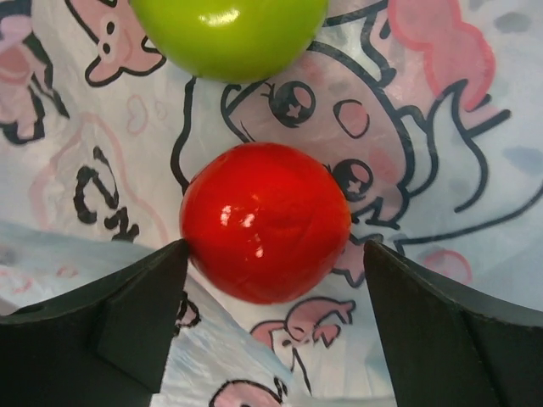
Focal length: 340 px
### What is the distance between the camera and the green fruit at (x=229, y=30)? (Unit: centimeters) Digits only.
11

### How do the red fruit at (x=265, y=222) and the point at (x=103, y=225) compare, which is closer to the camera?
red fruit at (x=265, y=222)

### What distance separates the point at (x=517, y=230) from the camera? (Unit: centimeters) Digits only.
16

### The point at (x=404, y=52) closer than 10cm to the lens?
No.

